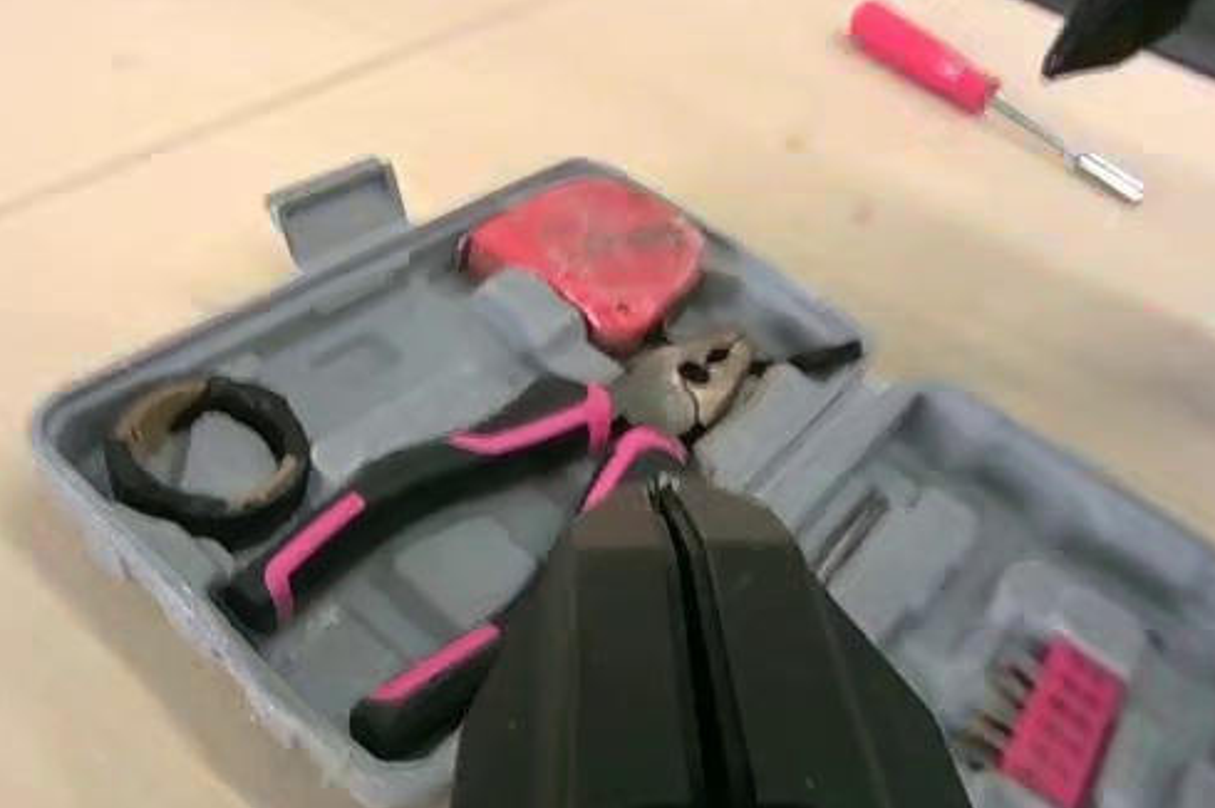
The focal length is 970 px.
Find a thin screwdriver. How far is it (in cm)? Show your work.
Position in the image: (876, 28)
Opposite edges: (853, 12), (1132, 202)
Size in the image = √((1132 - 853)² + (202 - 12)²) = 338 px
Physical size ≈ 17.6 cm
Distance from the camera = focal length · physical size / size in the image = 970 · 17.6 / 338 = 50.5 cm
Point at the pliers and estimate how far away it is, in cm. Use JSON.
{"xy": [633, 425], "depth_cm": 24.3}
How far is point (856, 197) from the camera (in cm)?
40.0
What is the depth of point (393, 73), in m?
0.389
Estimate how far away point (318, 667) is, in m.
0.185
